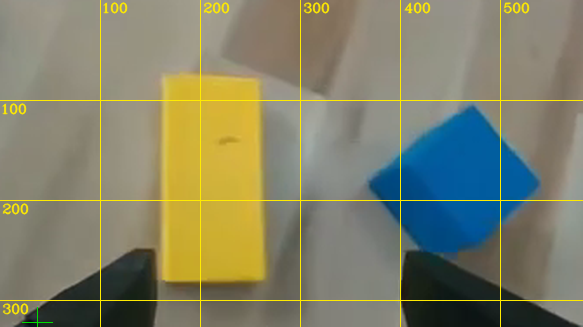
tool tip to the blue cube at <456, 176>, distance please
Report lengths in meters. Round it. Looks like 0.07 m.
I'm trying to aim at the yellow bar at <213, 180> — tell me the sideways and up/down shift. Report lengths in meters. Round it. Adjust 0.02 m to the left and 0.00 m up.
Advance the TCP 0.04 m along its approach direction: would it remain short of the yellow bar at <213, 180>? Yes
